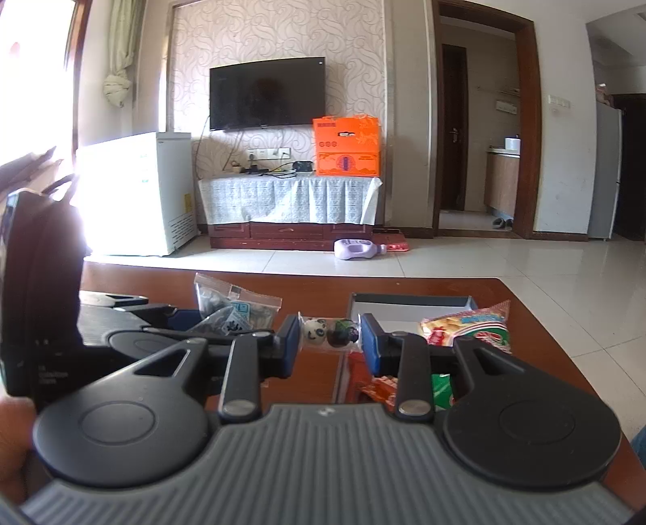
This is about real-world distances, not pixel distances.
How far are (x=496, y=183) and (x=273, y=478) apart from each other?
372.6 cm

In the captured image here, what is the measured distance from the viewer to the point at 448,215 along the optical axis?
3.21 m

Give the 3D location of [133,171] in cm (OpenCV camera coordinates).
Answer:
(-136.3, -56.2, 171.7)

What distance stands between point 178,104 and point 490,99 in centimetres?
350.7

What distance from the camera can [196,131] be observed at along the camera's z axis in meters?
2.24

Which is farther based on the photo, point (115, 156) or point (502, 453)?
point (115, 156)

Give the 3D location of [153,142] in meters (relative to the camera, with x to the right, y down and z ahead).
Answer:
(-1.162, -0.721, 1.646)

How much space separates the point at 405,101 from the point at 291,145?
96.6 centimetres

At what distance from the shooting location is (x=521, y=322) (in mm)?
392

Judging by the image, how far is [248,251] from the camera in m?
2.08

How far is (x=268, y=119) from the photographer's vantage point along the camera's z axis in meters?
2.12

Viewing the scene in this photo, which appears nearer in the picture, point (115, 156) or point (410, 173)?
point (115, 156)

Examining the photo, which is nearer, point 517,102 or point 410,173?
point 410,173

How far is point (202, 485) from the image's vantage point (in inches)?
1.47

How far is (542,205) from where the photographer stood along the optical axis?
7.376ft

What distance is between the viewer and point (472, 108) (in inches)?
121.73

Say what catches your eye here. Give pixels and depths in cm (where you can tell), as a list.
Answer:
- grey tray (408, 302): 41.4 cm
- clear candy packet (329, 333)

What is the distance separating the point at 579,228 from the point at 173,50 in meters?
4.30
